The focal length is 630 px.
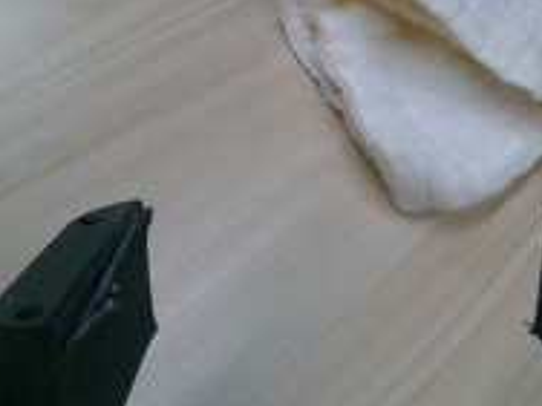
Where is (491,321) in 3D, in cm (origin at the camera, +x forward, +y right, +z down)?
(17.9, 6.4, 3.4)

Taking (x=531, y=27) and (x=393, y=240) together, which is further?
(x=531, y=27)

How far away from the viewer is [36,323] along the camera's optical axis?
0.07 m

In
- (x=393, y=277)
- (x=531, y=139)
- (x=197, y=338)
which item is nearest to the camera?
(x=197, y=338)

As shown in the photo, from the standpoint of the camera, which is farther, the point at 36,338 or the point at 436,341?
the point at 436,341

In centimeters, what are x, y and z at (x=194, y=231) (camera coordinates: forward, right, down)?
(17.7, -2.1, 0.8)

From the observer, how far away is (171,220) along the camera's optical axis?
17.7cm

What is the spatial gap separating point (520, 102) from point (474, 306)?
0.09 metres

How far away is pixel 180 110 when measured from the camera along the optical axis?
20.0cm

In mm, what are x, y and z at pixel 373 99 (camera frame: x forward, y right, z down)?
(212, 35, -35)

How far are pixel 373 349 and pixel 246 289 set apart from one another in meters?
0.04

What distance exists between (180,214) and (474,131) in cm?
11.0

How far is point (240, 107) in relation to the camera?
206 millimetres

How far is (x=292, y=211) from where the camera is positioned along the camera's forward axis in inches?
7.36

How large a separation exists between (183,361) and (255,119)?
0.08 meters

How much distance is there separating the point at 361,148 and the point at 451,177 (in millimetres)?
30

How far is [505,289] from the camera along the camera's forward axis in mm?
187

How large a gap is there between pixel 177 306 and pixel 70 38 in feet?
0.33

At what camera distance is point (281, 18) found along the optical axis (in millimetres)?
235

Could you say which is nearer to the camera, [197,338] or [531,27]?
[197,338]

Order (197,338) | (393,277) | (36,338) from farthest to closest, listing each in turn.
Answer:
(393,277)
(197,338)
(36,338)

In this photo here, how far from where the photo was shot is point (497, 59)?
0.697 feet

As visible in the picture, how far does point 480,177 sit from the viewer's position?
0.663ft
